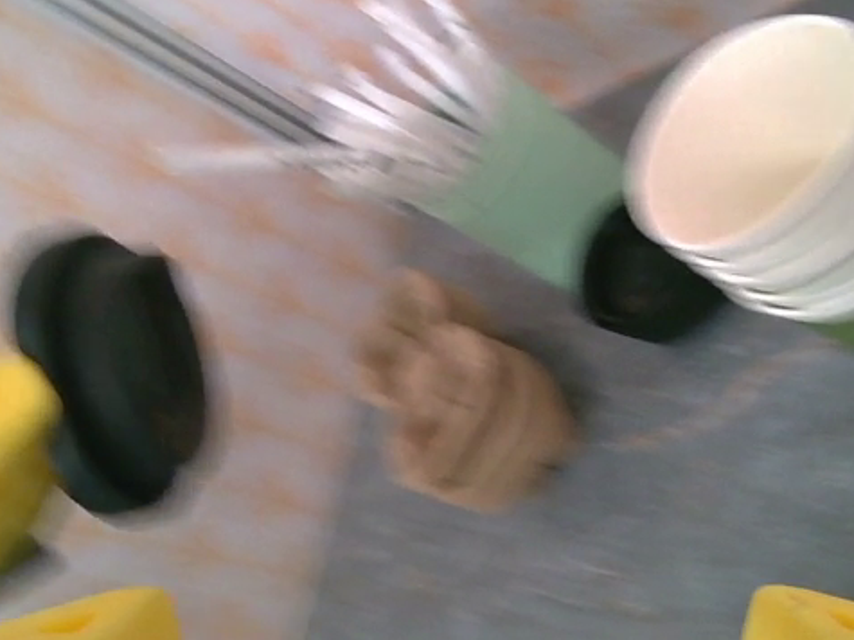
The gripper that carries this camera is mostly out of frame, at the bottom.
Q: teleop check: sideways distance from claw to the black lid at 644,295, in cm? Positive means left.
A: -11.4
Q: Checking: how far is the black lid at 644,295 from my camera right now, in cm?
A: 43.2
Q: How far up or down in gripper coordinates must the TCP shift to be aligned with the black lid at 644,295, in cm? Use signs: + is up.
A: -8.4
